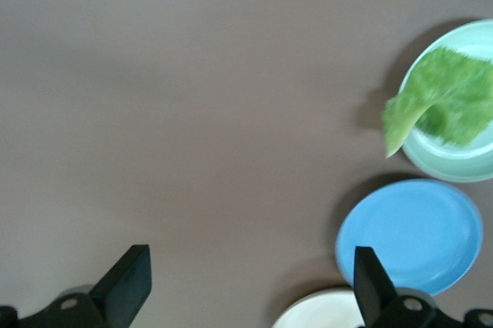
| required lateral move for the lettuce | right |
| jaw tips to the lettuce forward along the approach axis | 10.1 inches |
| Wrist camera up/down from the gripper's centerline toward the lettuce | up |
